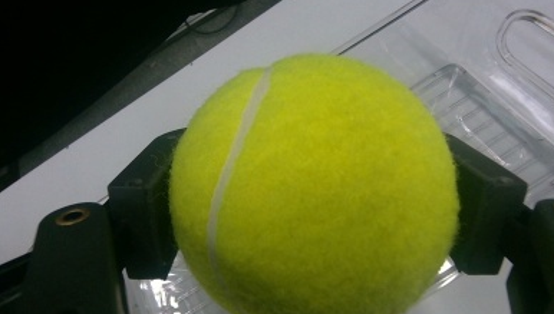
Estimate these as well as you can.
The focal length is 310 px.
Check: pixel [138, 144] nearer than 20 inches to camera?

yes

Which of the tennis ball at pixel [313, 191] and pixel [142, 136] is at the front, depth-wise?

the tennis ball at pixel [313, 191]

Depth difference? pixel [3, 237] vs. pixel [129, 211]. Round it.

7 inches

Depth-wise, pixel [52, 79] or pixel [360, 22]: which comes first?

pixel [360, 22]

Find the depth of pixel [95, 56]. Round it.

42 inches

